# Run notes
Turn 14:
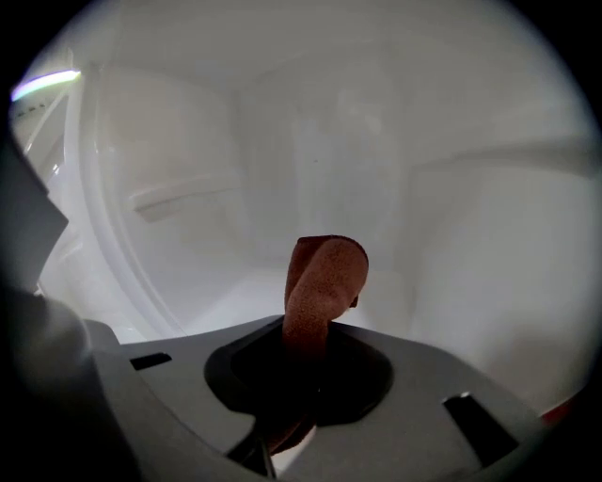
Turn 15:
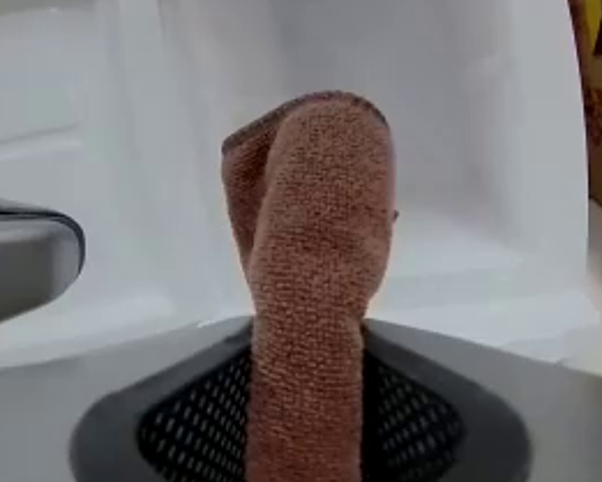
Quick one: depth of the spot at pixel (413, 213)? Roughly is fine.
15 inches
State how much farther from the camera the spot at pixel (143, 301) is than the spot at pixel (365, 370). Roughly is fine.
9 inches
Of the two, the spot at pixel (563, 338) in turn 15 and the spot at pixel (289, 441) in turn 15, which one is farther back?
The spot at pixel (563, 338) in turn 15
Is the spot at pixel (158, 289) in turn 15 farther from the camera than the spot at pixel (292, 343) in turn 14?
Yes
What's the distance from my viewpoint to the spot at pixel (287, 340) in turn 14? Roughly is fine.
3 inches
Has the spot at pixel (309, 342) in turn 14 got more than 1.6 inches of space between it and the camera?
Yes
